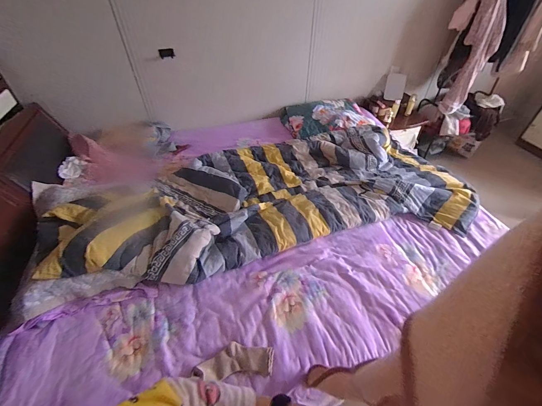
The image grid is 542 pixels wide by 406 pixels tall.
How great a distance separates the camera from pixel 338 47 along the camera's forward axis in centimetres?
198.9

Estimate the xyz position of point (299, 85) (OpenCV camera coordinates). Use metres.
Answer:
(0.234, -0.967, 2.177)

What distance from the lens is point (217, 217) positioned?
1226mm

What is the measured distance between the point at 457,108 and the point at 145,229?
231.1 cm

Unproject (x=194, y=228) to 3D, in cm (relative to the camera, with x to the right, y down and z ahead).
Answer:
(-30.7, 10.2, 106.2)

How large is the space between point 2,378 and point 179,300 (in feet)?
1.717

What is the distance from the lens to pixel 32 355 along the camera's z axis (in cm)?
84.3

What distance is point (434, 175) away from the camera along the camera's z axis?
1.443 m

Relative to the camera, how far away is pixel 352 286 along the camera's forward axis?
1064 millimetres

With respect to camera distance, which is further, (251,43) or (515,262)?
(251,43)

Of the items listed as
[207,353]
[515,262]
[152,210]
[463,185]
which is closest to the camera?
[515,262]

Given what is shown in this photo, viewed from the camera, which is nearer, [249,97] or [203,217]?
[203,217]

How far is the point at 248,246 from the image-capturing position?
1128mm

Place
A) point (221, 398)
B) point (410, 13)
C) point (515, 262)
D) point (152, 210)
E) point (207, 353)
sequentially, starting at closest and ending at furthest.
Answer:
point (515, 262), point (221, 398), point (207, 353), point (152, 210), point (410, 13)

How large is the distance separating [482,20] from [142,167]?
92.74 inches

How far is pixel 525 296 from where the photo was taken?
0.677 ft

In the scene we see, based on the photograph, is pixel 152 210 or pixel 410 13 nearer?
pixel 152 210

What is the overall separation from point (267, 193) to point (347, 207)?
420 millimetres

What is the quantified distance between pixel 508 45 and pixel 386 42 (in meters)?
0.784

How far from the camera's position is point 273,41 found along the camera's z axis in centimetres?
211.6

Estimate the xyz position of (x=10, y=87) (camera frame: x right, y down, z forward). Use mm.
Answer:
(-1354, -601, 1377)

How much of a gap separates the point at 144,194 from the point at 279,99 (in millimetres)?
1538

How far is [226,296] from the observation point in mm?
1025
